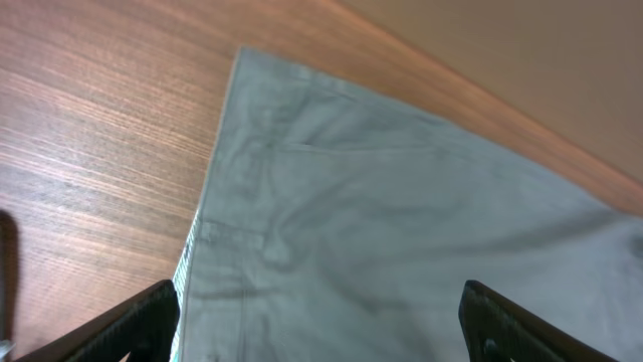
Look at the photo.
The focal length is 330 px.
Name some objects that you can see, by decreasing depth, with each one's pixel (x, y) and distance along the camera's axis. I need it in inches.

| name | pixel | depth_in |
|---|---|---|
| gray cloth | [337, 219] | 9.9 |
| dark brown object | [110, 110] | 8.5 |

